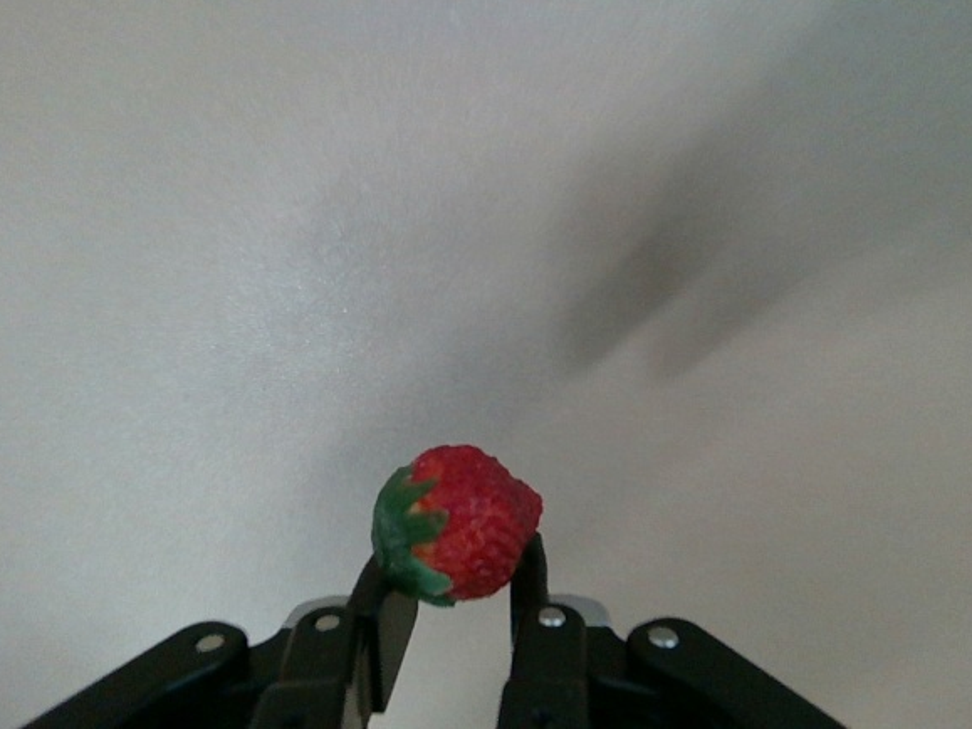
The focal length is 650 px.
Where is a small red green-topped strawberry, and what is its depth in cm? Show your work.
Position in the image: (455, 519)
Edges: (414, 595), (486, 455)
Apparent size = sqrt((486 - 414)^2 + (595 - 455)^2) = 157 px
Physical size: about 3.1 cm
Distance = focal length * physical size / apparent size = 650 * 3.1 / 157 = 12.8 cm
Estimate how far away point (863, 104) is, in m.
0.184
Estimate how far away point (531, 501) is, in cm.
14.3
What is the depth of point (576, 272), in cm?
21.7
